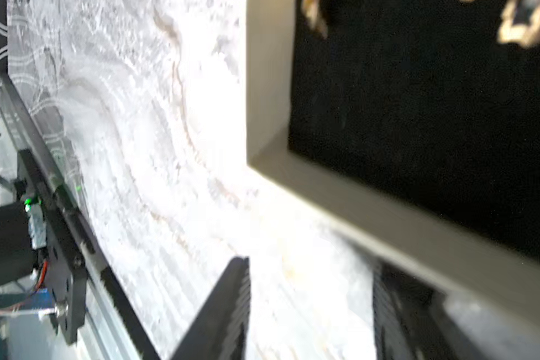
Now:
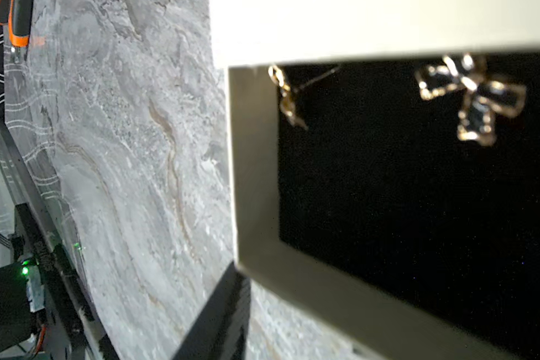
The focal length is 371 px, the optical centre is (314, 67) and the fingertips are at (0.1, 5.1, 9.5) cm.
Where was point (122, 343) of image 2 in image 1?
[124, 269]
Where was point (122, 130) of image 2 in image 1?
[126, 49]
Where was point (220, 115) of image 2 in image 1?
[228, 5]
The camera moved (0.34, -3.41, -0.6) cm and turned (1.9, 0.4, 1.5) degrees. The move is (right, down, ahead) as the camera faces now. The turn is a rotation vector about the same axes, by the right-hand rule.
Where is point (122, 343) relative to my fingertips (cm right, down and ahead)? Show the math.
In image 1: (124, 269)
Lens distortion: small, but non-square pixels can throw off triangulation
Estimated depth ≈ 23.5 cm
Right of the camera ≈ -12.1 cm
Down from the camera ≈ 16.4 cm
From the fingertips = (right, down, depth) − fingertips = (-12.1, 16.4, 23.5) − (0.1, 5.1, 9.5) = (-12.2, 11.3, 14.0) cm
Between the fingers? no
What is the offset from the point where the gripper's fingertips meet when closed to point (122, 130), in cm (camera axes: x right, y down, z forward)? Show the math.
In image 1: (126, 49)
Lens distortion: small, but non-square pixels can throw off triangulation
Estimated depth ≈ 21.7 cm
Right of the camera ≈ -11.2 cm
Down from the camera ≈ 3.5 cm
From the fingertips = (right, down, depth) − fingertips = (-11.2, 3.5, 21.7) − (0.1, 5.1, 9.5) = (-11.3, -1.6, 12.2) cm
Between the fingers? no
